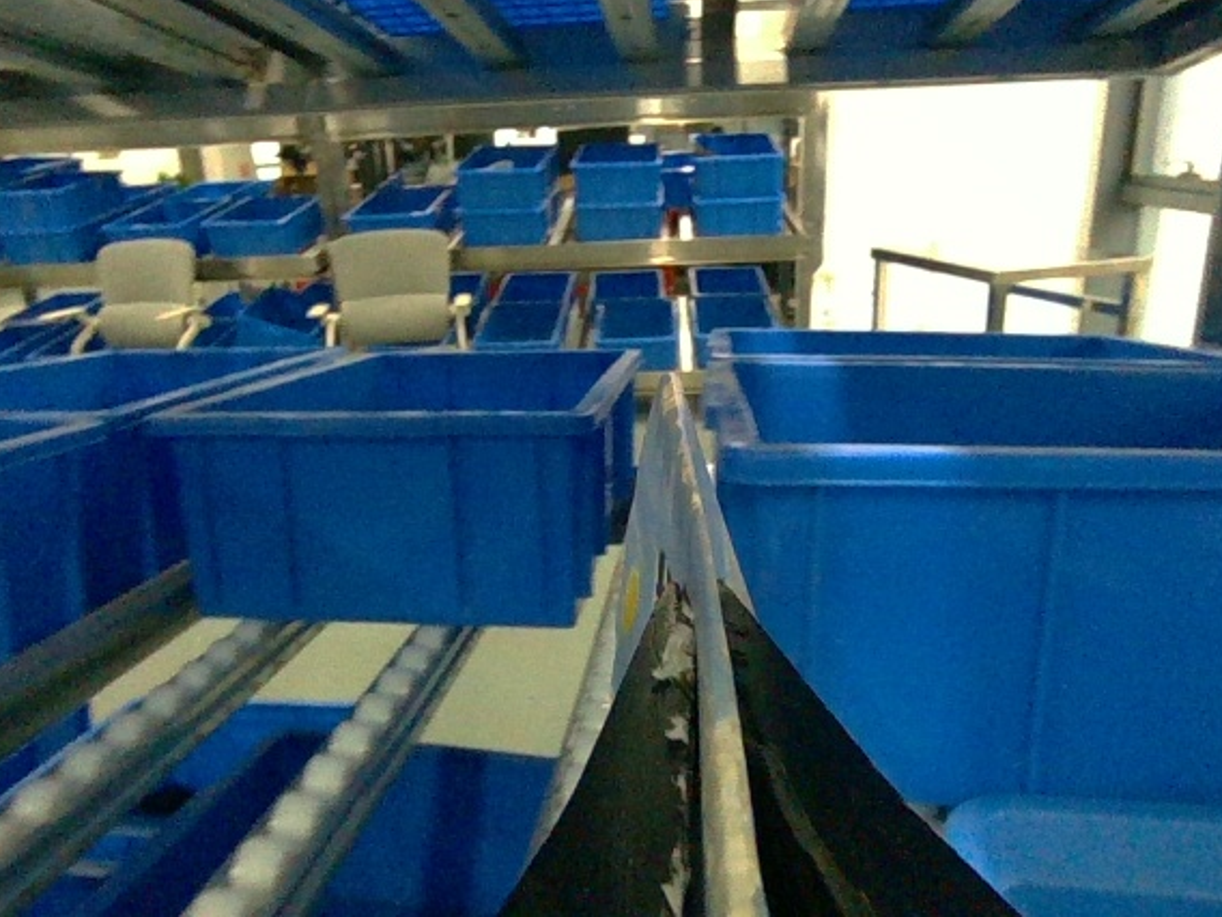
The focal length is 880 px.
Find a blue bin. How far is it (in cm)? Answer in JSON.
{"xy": [304, 545], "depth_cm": 67.0}
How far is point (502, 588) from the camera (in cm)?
66.5
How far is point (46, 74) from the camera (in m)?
0.913
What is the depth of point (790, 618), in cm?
38.6
